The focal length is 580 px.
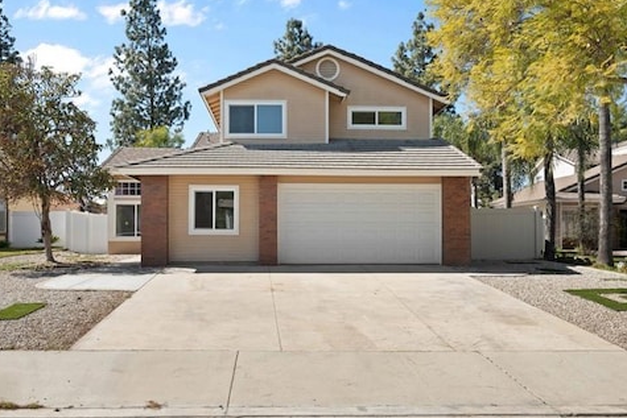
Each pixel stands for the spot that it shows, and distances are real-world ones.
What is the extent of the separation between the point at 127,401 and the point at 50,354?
2.24 metres

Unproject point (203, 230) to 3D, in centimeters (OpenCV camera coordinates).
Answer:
(-336, 65, 1774)

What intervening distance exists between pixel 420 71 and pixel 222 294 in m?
36.8

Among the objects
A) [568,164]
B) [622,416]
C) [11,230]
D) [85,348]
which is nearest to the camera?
[622,416]

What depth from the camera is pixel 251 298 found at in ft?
38.3

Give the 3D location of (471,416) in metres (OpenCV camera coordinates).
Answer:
(1.58, 2.07, 5.88)

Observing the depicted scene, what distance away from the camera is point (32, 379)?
6633 mm

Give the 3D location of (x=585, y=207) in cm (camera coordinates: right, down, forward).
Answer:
(1184, -5, 2587)

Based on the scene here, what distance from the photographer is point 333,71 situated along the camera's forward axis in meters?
21.2

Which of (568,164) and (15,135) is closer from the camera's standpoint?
(15,135)

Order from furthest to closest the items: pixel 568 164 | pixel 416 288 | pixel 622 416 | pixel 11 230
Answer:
pixel 568 164, pixel 11 230, pixel 416 288, pixel 622 416

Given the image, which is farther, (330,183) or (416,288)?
(330,183)

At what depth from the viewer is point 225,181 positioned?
17763 mm

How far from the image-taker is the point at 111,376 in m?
6.77

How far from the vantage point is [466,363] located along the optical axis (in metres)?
7.59

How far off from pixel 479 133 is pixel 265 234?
673 inches

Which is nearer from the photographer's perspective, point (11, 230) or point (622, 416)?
point (622, 416)

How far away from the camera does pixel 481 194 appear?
5407 centimetres

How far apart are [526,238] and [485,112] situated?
8.91 meters

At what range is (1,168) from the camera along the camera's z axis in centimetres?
1709

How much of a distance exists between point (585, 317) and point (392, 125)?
39.5 feet

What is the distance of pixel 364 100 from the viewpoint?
21247 millimetres

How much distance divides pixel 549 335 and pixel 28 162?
15.0 meters
